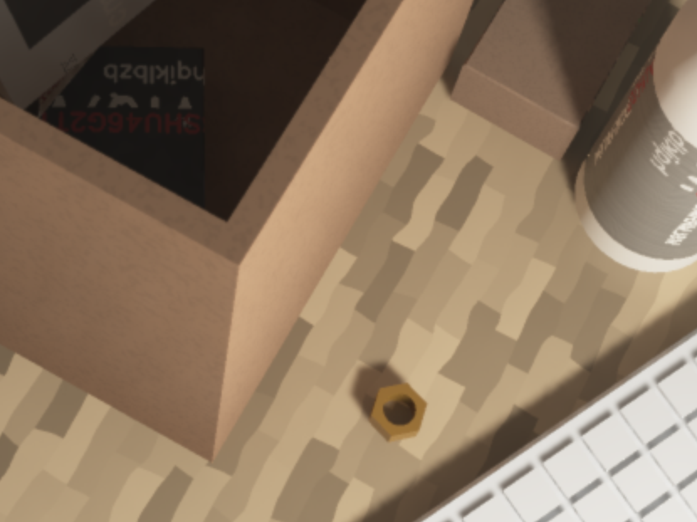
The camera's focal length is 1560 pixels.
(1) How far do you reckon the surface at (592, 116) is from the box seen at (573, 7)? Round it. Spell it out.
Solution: Five centimetres
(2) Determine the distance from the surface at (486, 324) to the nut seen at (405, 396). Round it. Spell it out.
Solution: Five centimetres
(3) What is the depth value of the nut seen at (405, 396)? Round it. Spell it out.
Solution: Sixty centimetres
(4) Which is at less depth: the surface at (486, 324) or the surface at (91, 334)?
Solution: The surface at (91, 334)
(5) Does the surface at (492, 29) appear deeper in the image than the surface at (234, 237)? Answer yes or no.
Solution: Yes
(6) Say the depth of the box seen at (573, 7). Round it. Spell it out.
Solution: Sixty-four centimetres
